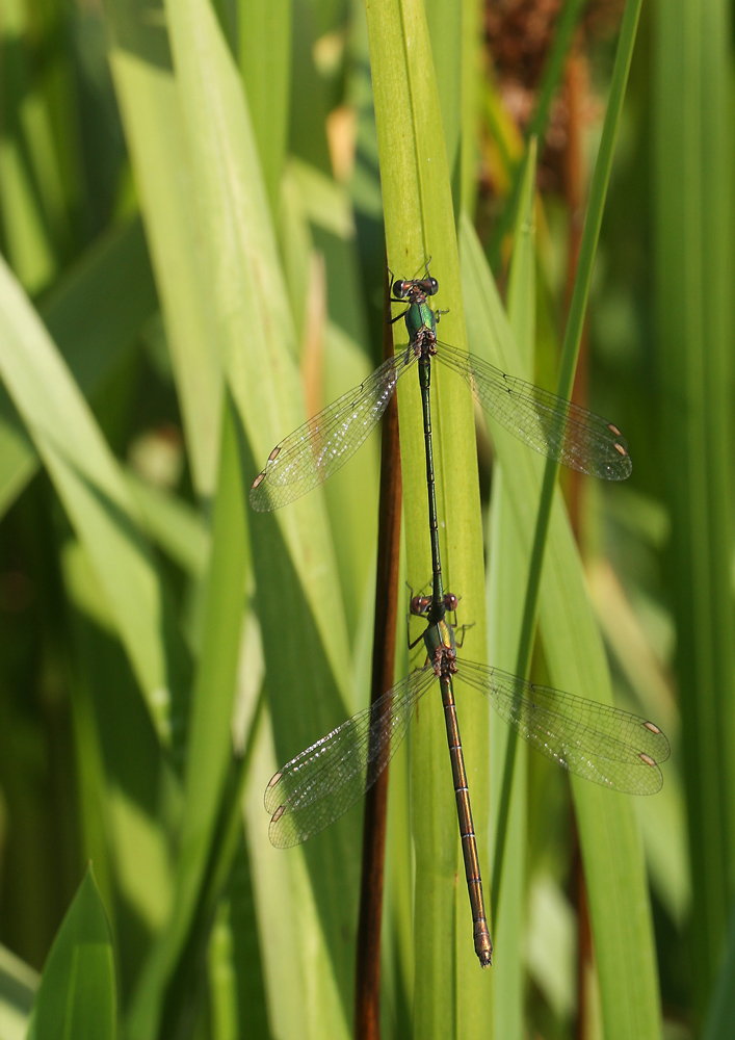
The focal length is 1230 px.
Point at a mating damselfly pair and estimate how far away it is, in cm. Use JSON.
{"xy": [510, 697], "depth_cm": 14.5}
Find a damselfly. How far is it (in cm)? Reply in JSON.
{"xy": [514, 700], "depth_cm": 14.4}
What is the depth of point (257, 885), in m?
0.160
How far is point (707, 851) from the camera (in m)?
0.187
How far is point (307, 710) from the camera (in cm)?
14.2
